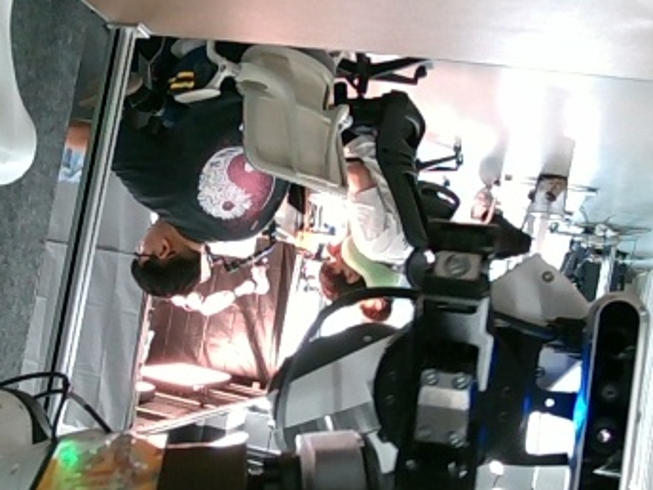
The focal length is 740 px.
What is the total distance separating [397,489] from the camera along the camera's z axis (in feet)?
1.01

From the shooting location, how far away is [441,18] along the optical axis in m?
1.18

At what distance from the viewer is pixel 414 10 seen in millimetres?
1170

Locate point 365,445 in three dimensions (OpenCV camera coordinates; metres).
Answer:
(0.008, 0.041, 0.148)

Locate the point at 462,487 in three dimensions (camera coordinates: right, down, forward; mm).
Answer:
(56, 101, 307)

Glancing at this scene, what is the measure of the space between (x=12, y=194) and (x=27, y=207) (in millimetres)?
60

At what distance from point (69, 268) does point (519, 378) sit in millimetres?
1244

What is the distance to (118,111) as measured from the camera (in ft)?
4.80

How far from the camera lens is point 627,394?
29.5 cm

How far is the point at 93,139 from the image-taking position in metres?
1.45

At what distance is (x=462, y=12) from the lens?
1145mm

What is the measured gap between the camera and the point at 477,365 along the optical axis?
311mm

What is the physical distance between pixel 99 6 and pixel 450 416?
1.26 meters

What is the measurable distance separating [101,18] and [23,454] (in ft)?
3.70

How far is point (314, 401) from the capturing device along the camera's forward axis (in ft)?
1.18

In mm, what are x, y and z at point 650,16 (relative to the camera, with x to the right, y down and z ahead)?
(443, -314, 1071)

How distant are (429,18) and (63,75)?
0.71 meters

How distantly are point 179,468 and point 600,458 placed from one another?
0.21 m
